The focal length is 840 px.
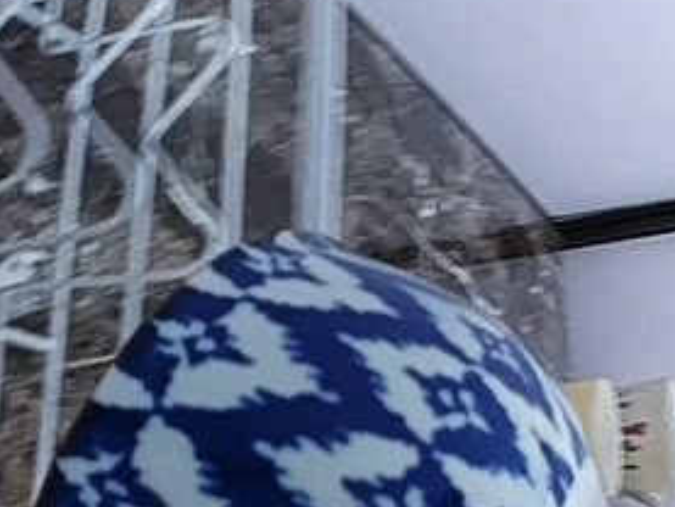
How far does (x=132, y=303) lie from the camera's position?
0.314 meters

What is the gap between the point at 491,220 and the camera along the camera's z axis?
0.707 m

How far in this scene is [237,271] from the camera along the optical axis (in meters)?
0.082

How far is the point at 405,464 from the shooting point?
7.2cm

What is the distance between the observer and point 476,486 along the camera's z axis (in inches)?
2.93

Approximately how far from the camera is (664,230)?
0.924 m

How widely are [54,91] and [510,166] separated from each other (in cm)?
61.3

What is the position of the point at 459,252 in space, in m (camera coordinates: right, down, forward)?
(0.091, -0.001, 0.625)

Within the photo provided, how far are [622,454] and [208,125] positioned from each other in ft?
1.265

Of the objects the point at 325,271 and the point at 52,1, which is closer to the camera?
the point at 325,271

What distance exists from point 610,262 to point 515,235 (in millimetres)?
262

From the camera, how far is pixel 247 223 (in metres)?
0.392

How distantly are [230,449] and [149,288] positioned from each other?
10.41 inches

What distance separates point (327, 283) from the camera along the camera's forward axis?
0.272 ft

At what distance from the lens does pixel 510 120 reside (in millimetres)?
748

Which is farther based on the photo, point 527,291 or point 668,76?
point 527,291

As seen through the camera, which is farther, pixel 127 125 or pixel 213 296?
pixel 127 125

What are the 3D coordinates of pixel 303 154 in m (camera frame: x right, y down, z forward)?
(-0.018, -0.053, 0.450)

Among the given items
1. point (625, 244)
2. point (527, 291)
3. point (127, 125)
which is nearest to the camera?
point (127, 125)

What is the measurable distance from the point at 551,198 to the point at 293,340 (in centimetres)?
88.0

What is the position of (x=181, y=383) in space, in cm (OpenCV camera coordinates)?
(-1.3, 1.1, 7.0)

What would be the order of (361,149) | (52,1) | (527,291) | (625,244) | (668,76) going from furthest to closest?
(625,244)
(527,291)
(668,76)
(361,149)
(52,1)
